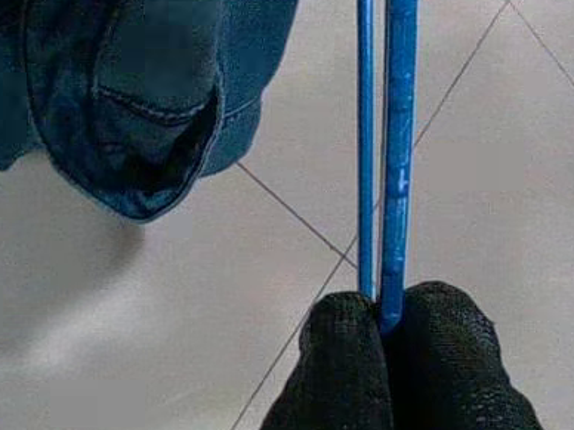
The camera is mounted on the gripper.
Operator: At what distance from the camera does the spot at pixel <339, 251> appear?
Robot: roughly 29.6 in
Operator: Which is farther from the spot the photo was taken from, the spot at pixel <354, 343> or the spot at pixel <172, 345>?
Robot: the spot at pixel <172, 345>
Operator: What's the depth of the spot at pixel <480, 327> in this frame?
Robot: roughly 3.1 in
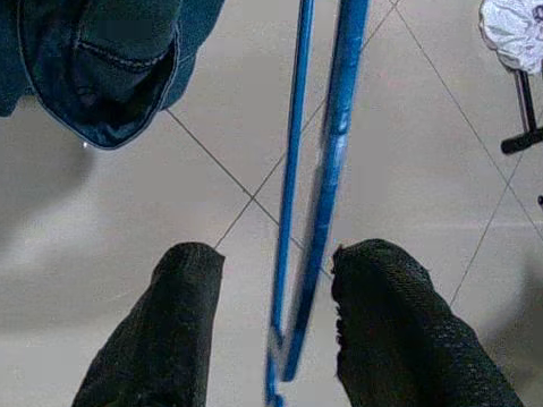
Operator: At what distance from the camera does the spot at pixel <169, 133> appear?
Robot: roughly 27.0 in
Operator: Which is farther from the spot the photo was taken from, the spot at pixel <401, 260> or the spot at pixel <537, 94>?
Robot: the spot at pixel <537, 94>
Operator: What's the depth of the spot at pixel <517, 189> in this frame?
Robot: roughly 45.2 in
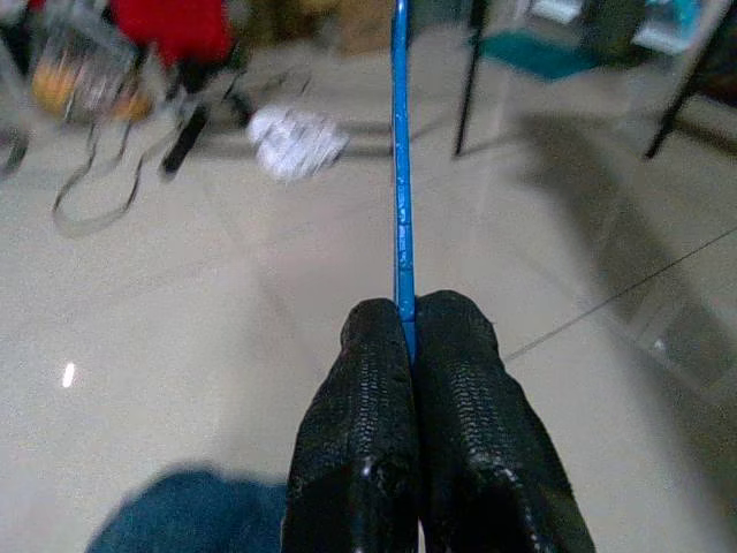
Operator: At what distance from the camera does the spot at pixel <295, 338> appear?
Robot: roughly 34.8 in
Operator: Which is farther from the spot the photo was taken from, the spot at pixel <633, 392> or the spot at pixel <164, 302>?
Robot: the spot at pixel <164, 302>
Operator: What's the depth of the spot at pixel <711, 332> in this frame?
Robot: roughly 34.4 in
